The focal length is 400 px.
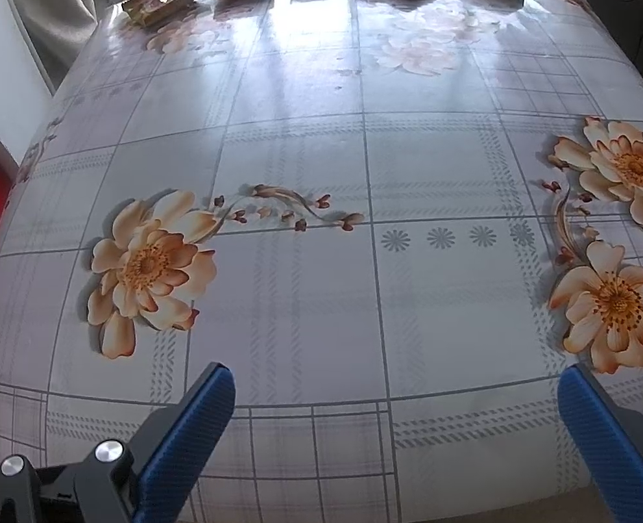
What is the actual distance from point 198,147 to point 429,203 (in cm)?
16.6

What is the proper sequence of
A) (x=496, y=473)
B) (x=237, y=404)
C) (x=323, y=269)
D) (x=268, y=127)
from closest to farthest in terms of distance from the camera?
(x=496, y=473) → (x=237, y=404) → (x=323, y=269) → (x=268, y=127)

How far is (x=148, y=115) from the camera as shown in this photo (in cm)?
30.1

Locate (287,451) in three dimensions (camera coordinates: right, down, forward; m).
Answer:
(-0.018, 0.085, 0.167)

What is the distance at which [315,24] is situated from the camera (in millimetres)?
346

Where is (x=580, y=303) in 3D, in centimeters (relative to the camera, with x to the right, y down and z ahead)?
(13.7, 2.3, 18.0)

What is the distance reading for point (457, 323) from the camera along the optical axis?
0.185m

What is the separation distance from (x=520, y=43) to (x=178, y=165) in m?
0.324

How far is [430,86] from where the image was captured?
0.913 ft

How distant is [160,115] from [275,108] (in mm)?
101

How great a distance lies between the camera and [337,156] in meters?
0.248

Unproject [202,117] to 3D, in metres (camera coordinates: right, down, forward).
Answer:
(-0.095, -0.109, 0.286)

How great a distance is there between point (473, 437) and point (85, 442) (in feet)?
0.657

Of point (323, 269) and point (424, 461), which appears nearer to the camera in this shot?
point (424, 461)

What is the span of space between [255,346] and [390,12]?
348 millimetres

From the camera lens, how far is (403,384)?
174mm

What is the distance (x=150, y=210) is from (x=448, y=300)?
7.53 inches

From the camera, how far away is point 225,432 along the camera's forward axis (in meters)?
0.175

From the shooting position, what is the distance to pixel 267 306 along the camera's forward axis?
20.2 cm

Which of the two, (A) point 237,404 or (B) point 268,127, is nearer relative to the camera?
(A) point 237,404

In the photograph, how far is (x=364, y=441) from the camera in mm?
165

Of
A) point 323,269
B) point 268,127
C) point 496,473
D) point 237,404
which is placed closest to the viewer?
point 496,473

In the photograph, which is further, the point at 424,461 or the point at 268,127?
the point at 268,127
